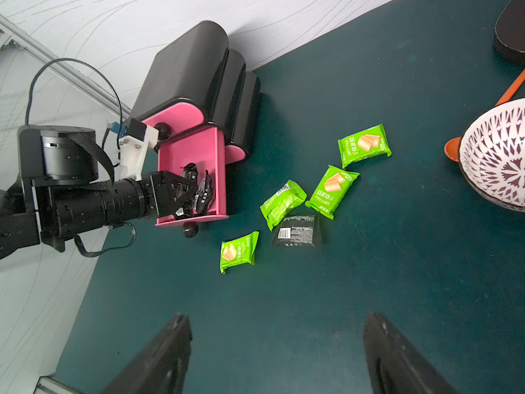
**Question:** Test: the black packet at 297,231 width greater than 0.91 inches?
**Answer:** yep

